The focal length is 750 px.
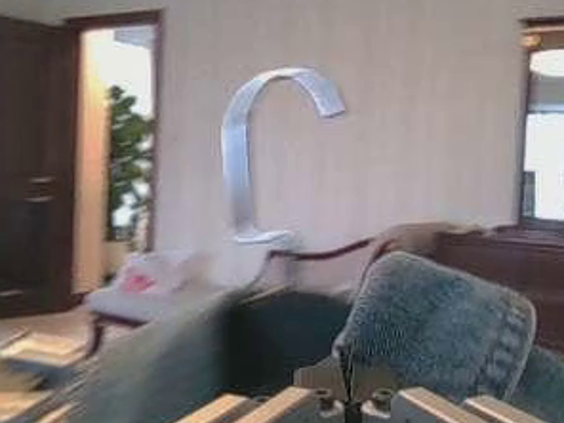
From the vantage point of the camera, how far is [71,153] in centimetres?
526.2

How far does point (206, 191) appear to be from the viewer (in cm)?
463.8

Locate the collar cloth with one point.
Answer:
(437, 326)

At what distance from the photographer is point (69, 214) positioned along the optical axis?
5.309 meters

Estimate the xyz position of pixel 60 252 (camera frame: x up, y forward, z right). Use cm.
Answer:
(-28.8, 527.7, -155.4)

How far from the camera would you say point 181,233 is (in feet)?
15.554

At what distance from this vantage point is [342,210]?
414.4cm

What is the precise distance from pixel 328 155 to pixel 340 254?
0.561 meters

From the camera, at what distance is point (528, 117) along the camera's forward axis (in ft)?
11.663

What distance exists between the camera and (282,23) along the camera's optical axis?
4.323 metres

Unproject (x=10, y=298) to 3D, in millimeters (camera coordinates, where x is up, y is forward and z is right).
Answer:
(-573, 4969, -1789)

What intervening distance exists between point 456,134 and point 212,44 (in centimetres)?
166.9

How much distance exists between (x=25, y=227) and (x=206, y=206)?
1.326m

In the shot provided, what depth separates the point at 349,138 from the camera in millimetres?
4112

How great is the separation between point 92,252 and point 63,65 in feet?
4.423
